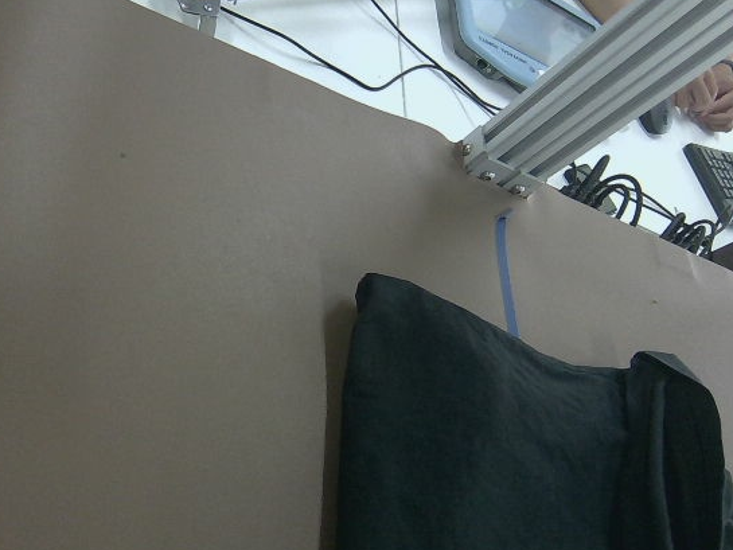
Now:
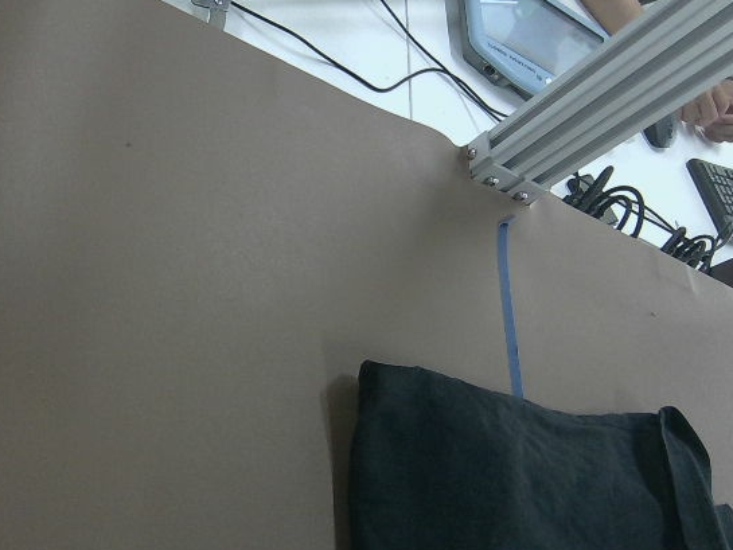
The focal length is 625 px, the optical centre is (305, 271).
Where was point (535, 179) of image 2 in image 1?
[532, 172]
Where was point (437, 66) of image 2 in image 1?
[429, 62]
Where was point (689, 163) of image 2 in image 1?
[686, 148]
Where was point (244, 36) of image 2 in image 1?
[234, 42]
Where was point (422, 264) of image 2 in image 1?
[422, 261]
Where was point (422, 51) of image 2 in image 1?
[414, 48]
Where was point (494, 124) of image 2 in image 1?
[488, 118]
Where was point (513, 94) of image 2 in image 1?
[506, 87]
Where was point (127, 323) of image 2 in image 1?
[128, 333]
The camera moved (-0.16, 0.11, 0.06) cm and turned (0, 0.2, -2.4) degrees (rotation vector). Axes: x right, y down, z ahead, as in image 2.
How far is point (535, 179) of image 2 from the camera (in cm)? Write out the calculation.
Match in image 1: (532, 172)
Lens distortion: small
Without the rotation = (532, 172) rotated by (0, -0.2, 2.4) degrees = (533, 182)
Shift in y = 182 - 179 = 3 px, too small to triangulate
Estimated depth: about 47.7 cm
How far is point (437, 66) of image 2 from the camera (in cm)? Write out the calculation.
Match in image 1: (429, 62)
Lens distortion: small
Without the rotation = (429, 62) rotated by (0, -0.2, 2.4) degrees = (435, 67)
Shift in x = 435 - 437 = -2 px, too small to triangulate
Estimated depth: about 73.0 cm
